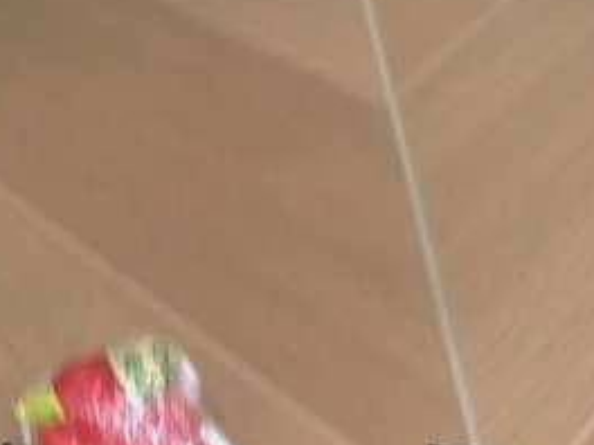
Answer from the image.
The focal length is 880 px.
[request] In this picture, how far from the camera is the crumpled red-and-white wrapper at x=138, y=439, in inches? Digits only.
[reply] 9.5
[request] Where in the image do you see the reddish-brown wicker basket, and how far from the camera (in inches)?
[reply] Reddish-brown wicker basket not found
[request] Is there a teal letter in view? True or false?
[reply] False
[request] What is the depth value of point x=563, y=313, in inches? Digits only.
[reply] 12.3
